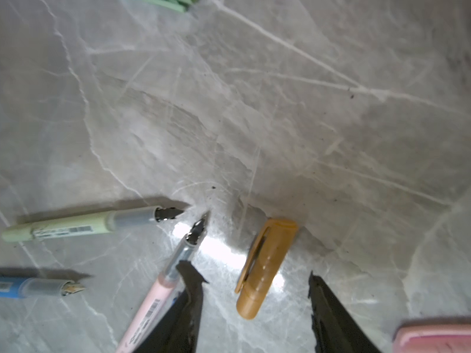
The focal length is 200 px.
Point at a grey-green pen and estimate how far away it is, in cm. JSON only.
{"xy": [73, 228], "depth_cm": 11.7}
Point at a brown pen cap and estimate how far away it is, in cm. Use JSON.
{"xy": [264, 265], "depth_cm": 10.5}
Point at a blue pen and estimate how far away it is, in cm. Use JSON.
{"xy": [18, 287], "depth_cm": 13.2}
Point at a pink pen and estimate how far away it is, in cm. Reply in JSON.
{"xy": [168, 275], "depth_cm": 11.7}
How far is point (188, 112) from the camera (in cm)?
10.8
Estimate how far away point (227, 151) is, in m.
0.108
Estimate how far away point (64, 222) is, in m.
0.120
